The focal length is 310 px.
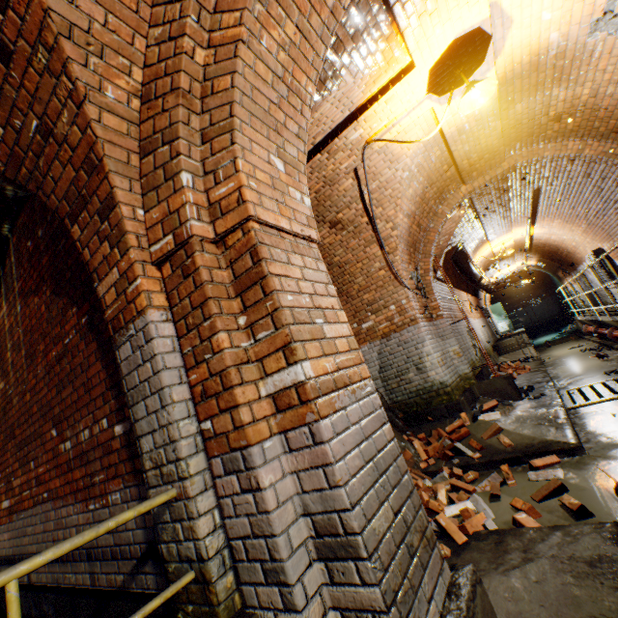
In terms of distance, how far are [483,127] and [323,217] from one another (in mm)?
2995

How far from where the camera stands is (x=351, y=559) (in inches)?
50.7

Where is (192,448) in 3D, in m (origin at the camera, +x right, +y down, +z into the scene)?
(-0.60, 0.72, 1.60)

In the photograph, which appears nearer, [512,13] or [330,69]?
[330,69]

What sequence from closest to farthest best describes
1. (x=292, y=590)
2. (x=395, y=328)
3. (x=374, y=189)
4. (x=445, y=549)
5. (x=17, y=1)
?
1. (x=292, y=590)
2. (x=17, y=1)
3. (x=445, y=549)
4. (x=374, y=189)
5. (x=395, y=328)

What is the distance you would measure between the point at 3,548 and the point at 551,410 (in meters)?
8.14

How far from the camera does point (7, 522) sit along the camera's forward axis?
12.8ft

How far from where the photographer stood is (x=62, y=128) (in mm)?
1884

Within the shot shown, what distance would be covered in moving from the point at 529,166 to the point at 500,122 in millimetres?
2596

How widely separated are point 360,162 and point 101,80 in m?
3.75

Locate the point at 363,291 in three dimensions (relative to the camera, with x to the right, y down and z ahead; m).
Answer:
(1.17, -0.38, 6.63)

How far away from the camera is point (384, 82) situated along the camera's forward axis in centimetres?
375

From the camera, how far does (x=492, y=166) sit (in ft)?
21.1

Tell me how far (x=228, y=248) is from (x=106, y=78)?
1.27 metres

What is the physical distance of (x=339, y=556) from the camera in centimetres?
132

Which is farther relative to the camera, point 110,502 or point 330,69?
point 330,69

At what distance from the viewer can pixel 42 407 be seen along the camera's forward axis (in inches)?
128

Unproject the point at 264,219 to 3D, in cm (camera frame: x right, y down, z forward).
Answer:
(-25, -50, 172)

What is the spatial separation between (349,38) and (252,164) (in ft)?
7.53

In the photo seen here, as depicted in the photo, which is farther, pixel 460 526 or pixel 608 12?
pixel 608 12

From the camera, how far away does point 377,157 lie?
16.3 feet

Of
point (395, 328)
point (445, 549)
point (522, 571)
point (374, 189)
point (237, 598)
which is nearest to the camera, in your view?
point (237, 598)

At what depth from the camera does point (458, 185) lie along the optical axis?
6879 mm
